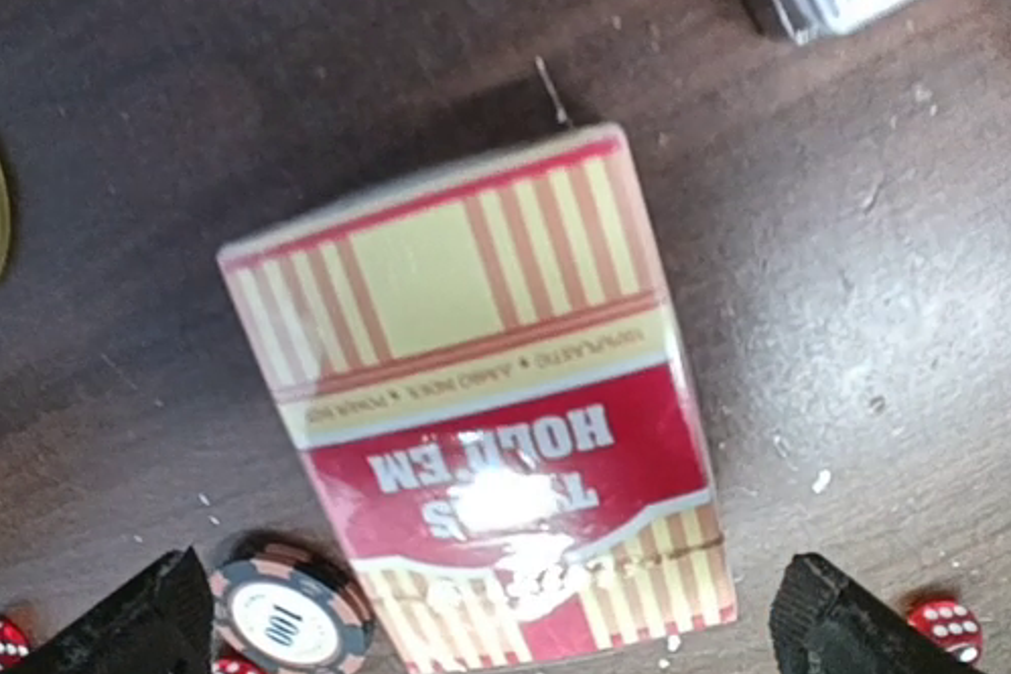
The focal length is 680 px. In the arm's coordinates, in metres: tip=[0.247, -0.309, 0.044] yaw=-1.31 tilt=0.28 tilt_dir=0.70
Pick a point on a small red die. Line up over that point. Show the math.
Small red die: pixel (947, 624)
Going straight down, the gripper lands at: (502, 549)
Offset right in the picture ~ 0.101 m
Offset up in the picture ~ -0.034 m
Picture right, in the arm's axes = (cos(yaw), sin(yaw)) = (cos(-1.31), sin(-1.31)) = (0.258, -0.966)
Picture up, in the arm's axes = (-sin(yaw), cos(yaw)) = (0.966, 0.258)
Move = offset right * picture right + offset up * picture up = 0.101 * (0.258, -0.966) + (-0.034) * (0.966, 0.258) = (-0.007, -0.106) m
New position = tip + move = (0.247, -0.309) + (-0.007, -0.106) = (0.240, -0.415) m
Distance to move = sqrt((-0.007)**2 + (-0.106)**2) = 0.106 m
Lined up to begin with (within 0.02 m)? 0.106 >= 0.02, so no
